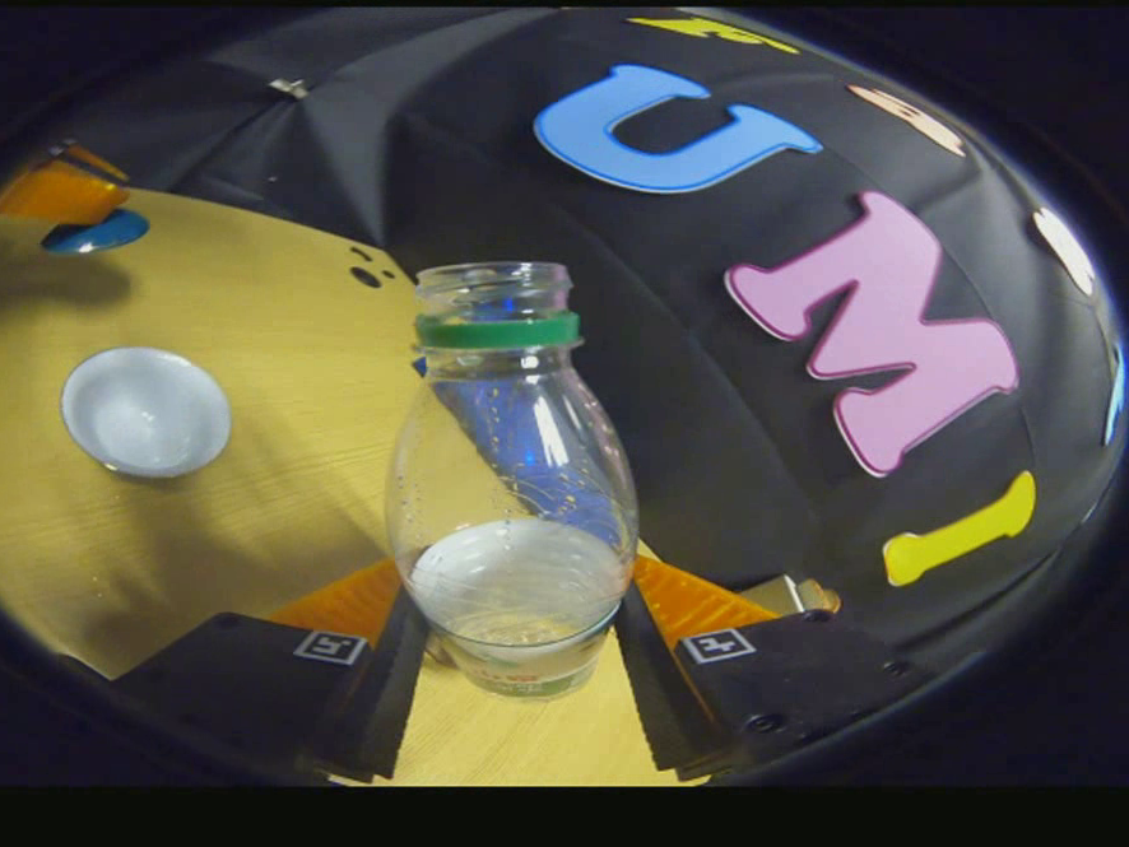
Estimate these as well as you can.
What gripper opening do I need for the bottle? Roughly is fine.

Roughly 0.06 m.

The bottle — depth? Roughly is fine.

Roughly 0.09 m.

